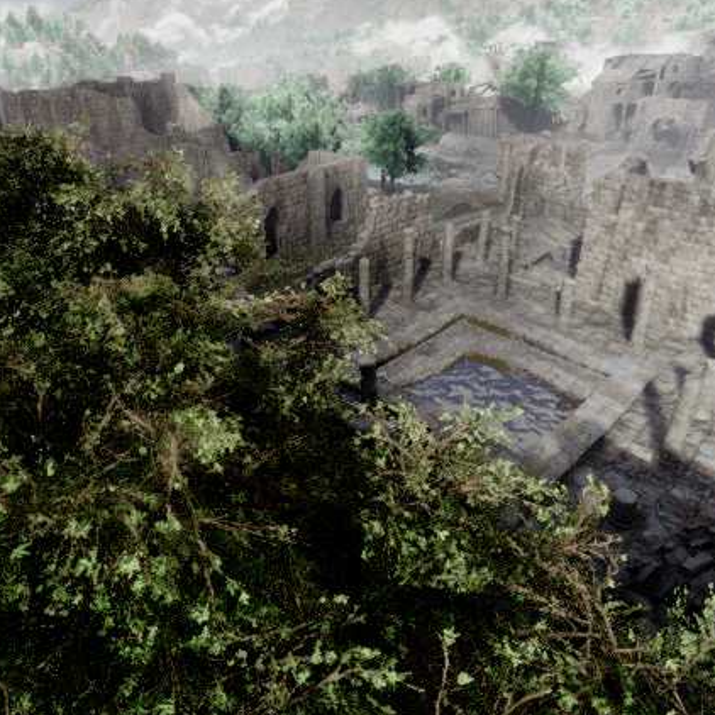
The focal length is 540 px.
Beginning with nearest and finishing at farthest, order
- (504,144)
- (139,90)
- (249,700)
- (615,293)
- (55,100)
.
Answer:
(249,700)
(615,293)
(55,100)
(504,144)
(139,90)

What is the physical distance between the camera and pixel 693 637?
202 inches

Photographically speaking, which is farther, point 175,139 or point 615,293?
point 175,139

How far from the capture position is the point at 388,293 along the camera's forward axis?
2996 centimetres

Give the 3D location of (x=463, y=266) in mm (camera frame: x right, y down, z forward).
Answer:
(6483, -5671, 33239)

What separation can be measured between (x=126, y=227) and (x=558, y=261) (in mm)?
27966

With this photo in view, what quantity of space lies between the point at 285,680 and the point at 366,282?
22269 mm

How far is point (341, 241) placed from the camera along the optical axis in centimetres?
4273

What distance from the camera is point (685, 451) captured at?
763 inches

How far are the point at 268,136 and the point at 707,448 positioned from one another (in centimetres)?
5181

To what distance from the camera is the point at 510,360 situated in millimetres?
24755

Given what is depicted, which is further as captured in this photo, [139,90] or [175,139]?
[139,90]

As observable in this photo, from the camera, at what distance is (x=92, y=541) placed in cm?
370

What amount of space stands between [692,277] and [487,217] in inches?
438

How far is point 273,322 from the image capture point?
26.9m

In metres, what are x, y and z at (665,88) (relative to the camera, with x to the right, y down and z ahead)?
(43.00, -37.65, 73.50)

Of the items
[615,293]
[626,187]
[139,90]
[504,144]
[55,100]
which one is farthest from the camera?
[139,90]

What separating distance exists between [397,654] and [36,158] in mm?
12341

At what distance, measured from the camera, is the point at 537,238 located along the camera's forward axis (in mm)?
36627

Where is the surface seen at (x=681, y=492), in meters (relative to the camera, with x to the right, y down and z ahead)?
(9.93, 4.01, 17.83)

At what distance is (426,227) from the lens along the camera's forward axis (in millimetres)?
32324

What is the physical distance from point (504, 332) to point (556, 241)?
1359 centimetres

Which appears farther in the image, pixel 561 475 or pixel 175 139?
pixel 175 139
